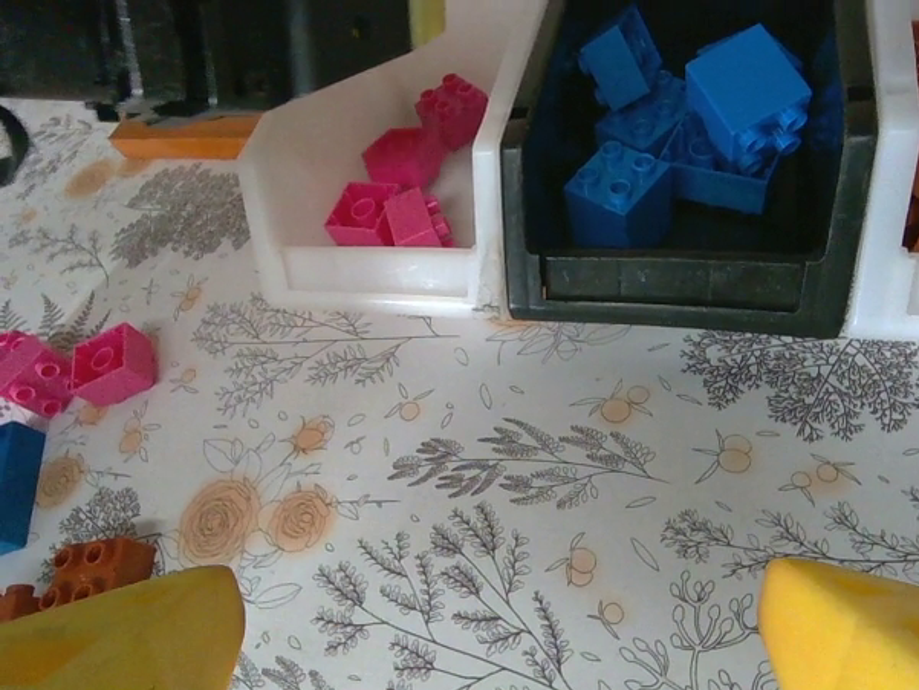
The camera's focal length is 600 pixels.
- Is a left pan the correct fix for the orange-brown brick at (84, 563) being off-centre?
A: yes B: no
- A
- Pulling the orange-brown brick at (84, 563) toward the side edge of the photo it's closest to: right or left?
A: right B: left
- B
